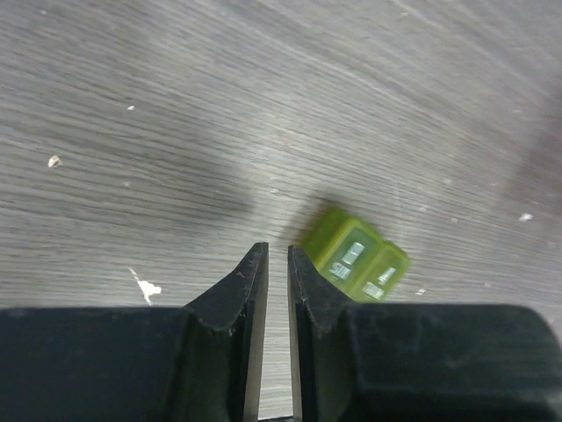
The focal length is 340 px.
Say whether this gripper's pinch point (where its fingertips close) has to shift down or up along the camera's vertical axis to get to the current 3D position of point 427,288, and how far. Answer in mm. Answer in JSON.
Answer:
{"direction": "down", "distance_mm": 39}

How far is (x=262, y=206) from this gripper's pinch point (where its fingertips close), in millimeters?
28

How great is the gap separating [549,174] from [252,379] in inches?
11.14

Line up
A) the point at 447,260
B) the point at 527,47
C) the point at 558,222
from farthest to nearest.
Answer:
1. the point at 558,222
2. the point at 447,260
3. the point at 527,47

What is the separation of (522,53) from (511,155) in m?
0.07

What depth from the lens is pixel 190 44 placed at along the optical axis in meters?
0.13

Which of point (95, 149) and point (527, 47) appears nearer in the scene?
point (95, 149)

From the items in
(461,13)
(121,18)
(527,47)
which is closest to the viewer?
(121,18)

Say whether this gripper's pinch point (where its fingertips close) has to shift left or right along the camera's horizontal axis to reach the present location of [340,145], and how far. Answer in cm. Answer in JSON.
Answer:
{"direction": "right", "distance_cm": 3.2}

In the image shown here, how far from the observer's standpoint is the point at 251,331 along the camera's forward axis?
79 mm

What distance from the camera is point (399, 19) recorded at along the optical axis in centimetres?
15.8

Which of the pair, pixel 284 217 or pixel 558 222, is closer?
pixel 284 217

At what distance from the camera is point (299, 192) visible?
0.570 feet

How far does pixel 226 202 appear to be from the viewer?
0.16 m

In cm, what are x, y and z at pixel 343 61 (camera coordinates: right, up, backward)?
(2.8, 6.8, -15.5)

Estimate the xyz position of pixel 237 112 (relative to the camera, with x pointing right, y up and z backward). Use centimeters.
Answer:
(-1.8, 4.2, -14.5)

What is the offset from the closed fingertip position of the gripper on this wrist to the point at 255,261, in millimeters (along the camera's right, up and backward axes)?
(-6, 0, 31)

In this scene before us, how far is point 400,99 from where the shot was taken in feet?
0.58

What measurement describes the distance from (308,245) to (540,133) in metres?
0.19

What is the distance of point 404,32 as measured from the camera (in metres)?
0.16

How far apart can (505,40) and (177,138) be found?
18.5cm

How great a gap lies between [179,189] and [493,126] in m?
0.19

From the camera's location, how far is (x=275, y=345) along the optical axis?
21.2 cm

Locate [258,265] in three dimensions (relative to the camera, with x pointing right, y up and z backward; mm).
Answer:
(-7, -18, -115)

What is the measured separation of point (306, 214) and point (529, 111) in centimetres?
16.7

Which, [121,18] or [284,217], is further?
[284,217]

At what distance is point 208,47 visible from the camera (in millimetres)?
131
